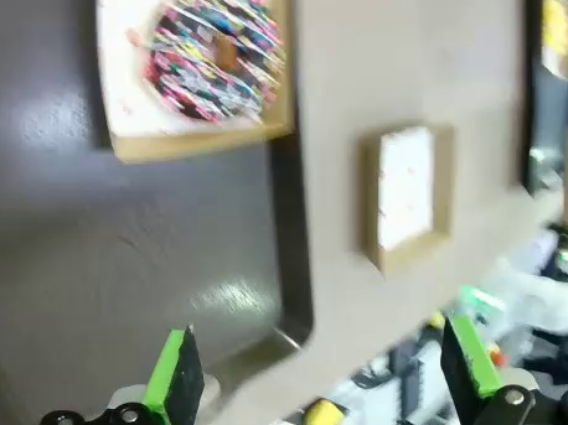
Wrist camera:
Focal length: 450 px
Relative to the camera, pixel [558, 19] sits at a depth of 58.1 centimeters.
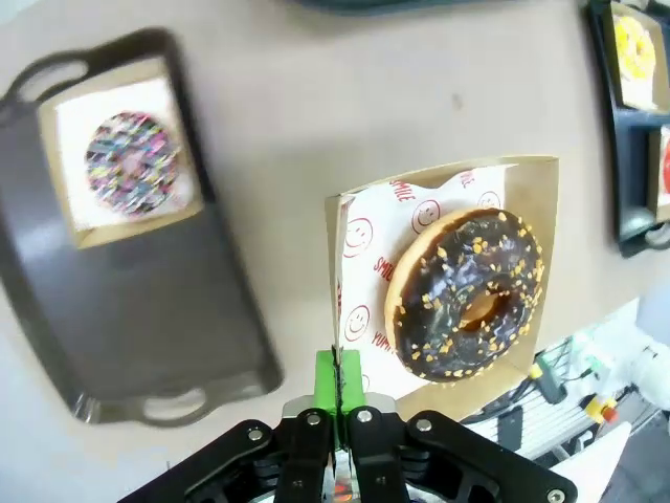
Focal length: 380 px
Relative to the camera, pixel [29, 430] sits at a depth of 38.4 centimeters.
